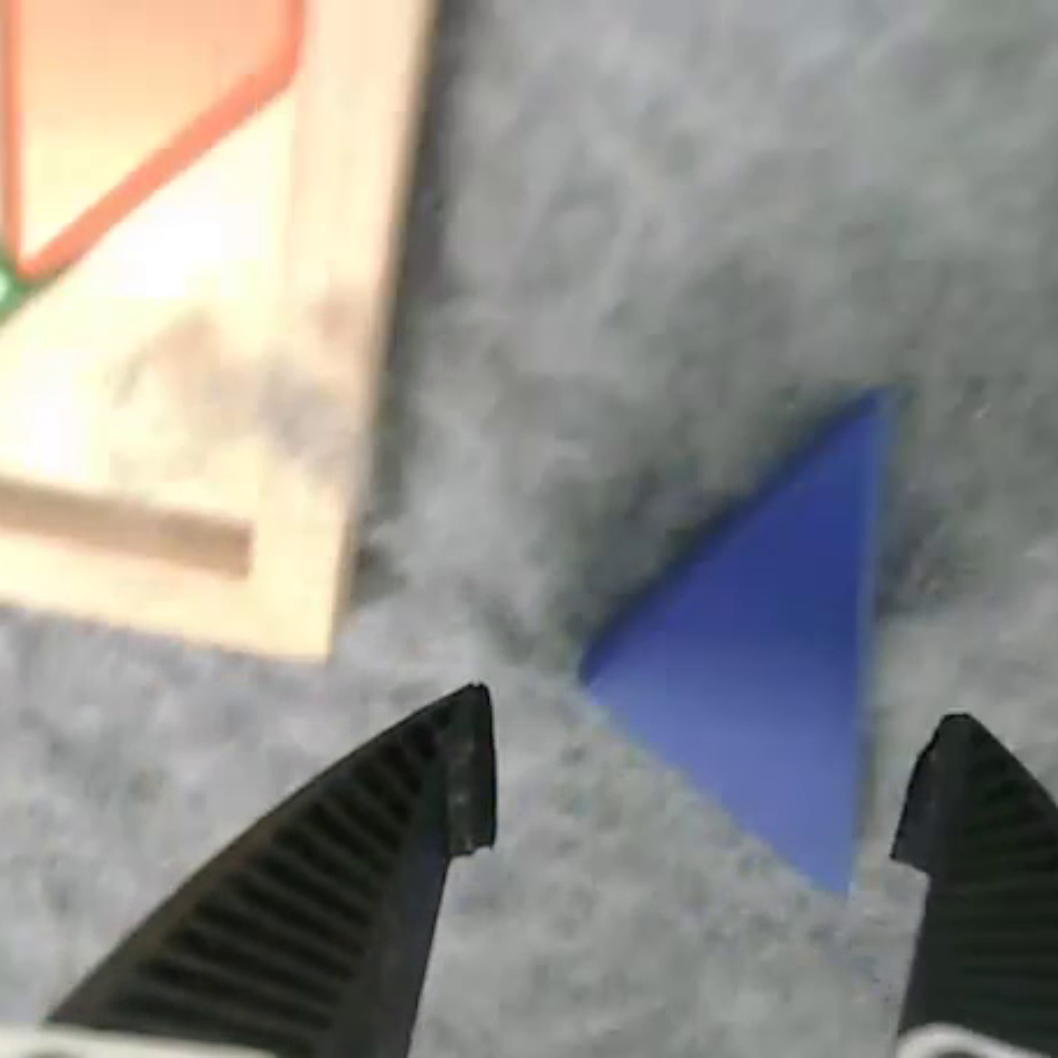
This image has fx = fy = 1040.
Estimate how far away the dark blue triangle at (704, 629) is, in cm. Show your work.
Actual size ~ 3.1 cm
Endpoints: (607, 622), (866, 642)
Size in the image = sqrt((866 - 607)**2 + (642 - 622)**2) = 260 px
Depth = focal length * actual size / size in the image = 1040 * 3.1 / 260 = 12.4 cm
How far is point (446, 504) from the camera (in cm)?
12.5
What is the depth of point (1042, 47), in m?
0.100
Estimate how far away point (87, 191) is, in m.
0.102
